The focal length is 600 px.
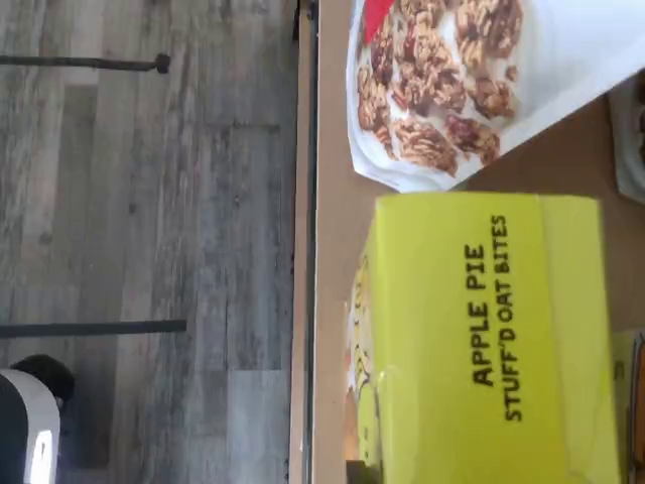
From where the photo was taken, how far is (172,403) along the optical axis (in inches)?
37.26

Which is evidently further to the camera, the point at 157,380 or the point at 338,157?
the point at 157,380

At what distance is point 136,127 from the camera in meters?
1.05

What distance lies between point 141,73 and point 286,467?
28.04 inches

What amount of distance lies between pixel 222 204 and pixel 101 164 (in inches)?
8.40

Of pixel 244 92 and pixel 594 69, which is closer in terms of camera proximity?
pixel 594 69

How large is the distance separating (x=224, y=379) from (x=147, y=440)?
0.467 feet

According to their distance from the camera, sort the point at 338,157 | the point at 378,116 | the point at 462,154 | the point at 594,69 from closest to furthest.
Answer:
the point at 594,69
the point at 462,154
the point at 378,116
the point at 338,157

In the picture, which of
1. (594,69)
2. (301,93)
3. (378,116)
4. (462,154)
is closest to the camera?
(594,69)

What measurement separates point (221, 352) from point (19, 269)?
34.8 cm

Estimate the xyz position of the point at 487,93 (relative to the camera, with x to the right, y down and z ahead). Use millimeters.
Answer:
(49, -50, 190)

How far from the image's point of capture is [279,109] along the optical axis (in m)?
1.08

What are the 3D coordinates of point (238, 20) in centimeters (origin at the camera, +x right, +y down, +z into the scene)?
(-16.9, -42.4, 111.6)

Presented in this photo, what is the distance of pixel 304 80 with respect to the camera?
1020 mm

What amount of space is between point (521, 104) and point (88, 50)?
106.8cm

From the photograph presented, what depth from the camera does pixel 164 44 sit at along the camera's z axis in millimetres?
1094

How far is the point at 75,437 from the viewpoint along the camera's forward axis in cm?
92.4

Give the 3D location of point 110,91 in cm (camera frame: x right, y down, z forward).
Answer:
(-38.4, -28.1, 106.5)

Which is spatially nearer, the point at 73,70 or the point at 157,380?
the point at 157,380

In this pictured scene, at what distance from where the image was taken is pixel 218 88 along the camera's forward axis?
1.08 meters

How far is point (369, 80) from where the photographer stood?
25.3cm

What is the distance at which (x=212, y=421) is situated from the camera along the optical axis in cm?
94.4

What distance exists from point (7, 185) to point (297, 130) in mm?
488
